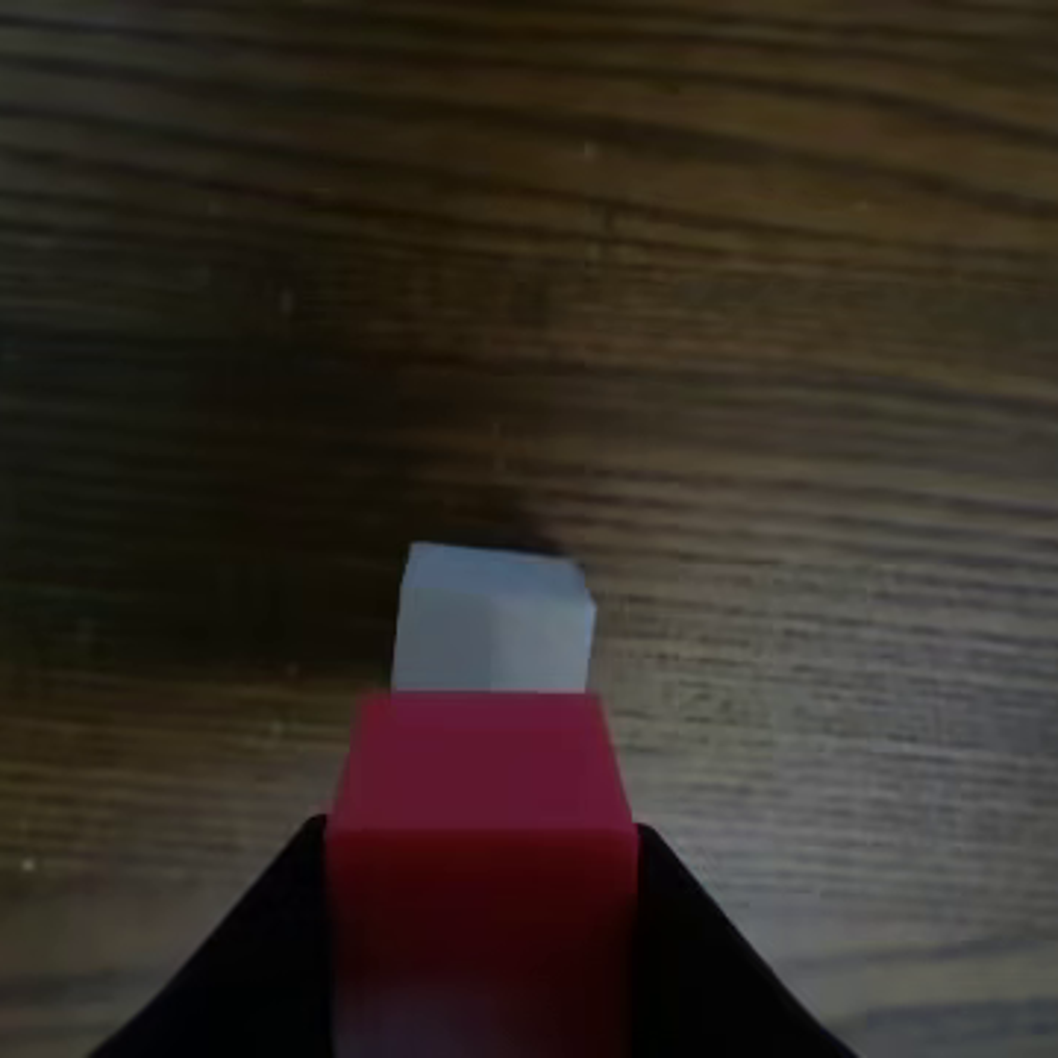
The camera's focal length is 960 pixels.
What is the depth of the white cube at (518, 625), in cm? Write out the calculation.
Actual size ≈ 2.6 cm
Opposite edges: (397, 614), (590, 633)
Size in the image = √((590 - 397)² + (633 - 614)²) = 194 px
Depth = focal length × actual size / size in the image = 960 × 2.6 / 194 = 12.9 cm
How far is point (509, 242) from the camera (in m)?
0.14
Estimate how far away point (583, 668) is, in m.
0.13
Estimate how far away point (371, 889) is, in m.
0.08
